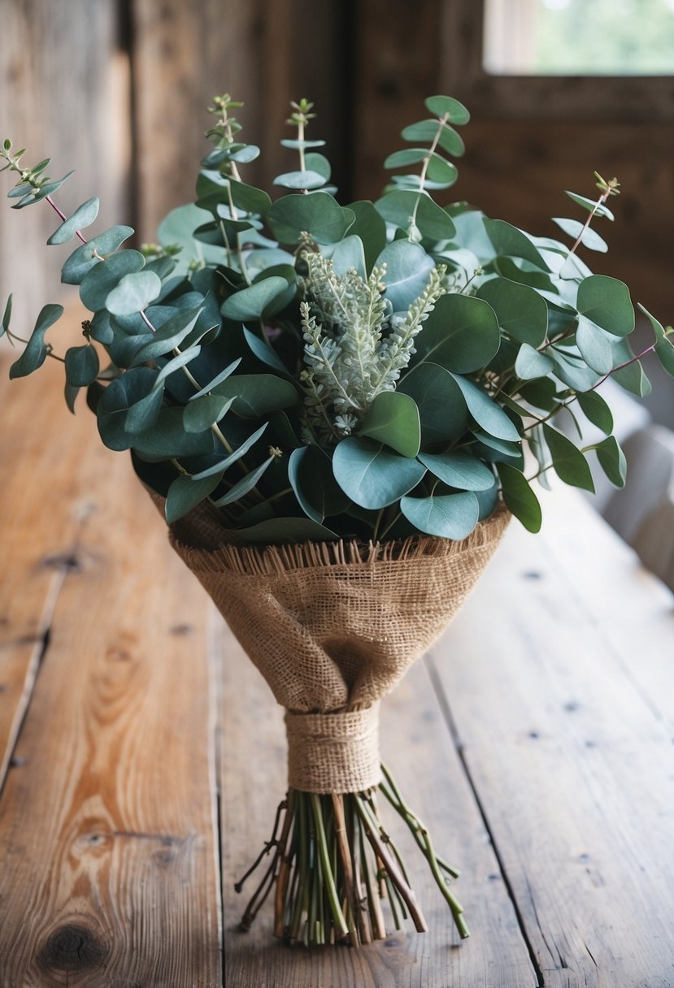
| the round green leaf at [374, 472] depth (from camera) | 43 inches. |
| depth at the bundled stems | 49 inches. |
